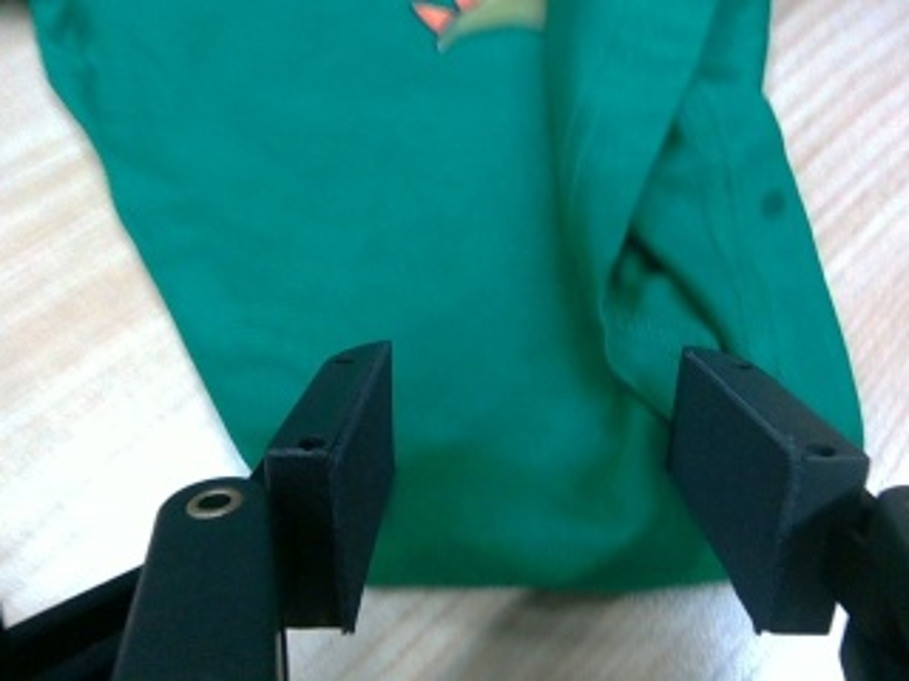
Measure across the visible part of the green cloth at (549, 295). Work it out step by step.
Actual size ≈ 14.0 cm
Edges: (163, 295), (828, 295)
Size in pixels = 828 - 163 = 665 px
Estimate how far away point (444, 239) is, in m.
0.14
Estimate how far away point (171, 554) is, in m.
0.06
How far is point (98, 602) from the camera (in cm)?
6.1
